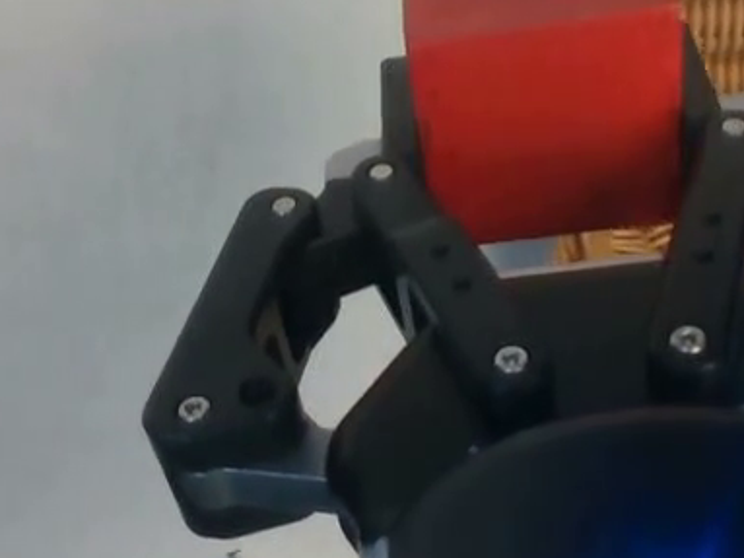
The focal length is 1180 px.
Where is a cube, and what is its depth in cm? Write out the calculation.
Pixel: (546, 67)
Endpoints: (411, 89), (684, 58)
Span in pixels = √((684 - 411)² + (89 - 58)²) = 275 px
Real span ≈ 4.2 cm
Depth = focal length · real span / span in pixels = 1180 · 4.2 / 275 = 18.0 cm
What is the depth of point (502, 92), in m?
0.184
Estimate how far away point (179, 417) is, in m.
0.146
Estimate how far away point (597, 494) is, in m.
0.115
